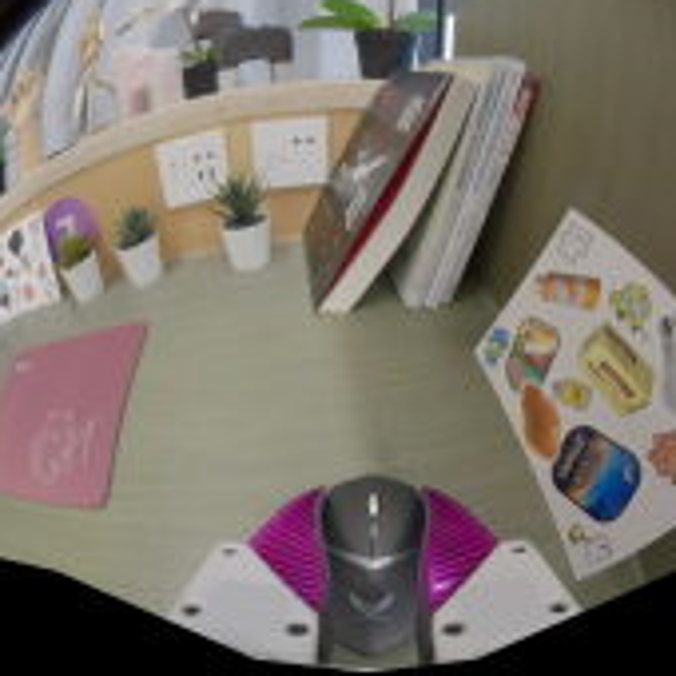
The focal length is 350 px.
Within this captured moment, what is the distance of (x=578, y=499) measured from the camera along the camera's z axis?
0.16 metres

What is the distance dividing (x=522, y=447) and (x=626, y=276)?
0.458 feet

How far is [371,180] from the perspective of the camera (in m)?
0.28

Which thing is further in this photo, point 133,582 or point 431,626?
point 133,582

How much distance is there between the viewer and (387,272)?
372 millimetres

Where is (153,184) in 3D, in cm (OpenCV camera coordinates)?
(-23.9, -19.7, 36.6)

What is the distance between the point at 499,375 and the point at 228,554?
23.3 cm

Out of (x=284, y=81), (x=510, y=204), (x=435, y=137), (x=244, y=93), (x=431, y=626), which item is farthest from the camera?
(x=284, y=81)

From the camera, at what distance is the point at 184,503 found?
0.20m

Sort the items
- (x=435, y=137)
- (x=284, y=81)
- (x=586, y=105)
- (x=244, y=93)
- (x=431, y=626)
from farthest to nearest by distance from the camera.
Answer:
(x=284, y=81) > (x=244, y=93) > (x=435, y=137) > (x=586, y=105) > (x=431, y=626)

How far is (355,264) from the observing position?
0.29 metres

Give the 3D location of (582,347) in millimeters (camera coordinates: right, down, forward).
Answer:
(156, 4, 183)

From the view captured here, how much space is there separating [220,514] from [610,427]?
248mm

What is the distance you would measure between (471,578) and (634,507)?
13.8 cm

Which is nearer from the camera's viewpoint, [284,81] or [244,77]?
[284,81]

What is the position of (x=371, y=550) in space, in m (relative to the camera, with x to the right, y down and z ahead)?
(0.011, 0.077, 0.109)

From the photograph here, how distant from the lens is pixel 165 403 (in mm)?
261

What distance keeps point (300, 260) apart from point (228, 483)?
276mm

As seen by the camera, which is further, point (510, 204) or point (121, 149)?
point (121, 149)

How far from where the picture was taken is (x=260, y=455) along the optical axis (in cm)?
22.6

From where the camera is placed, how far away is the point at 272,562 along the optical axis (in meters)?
0.09

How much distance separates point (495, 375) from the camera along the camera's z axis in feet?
0.84

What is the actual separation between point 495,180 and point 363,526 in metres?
0.27
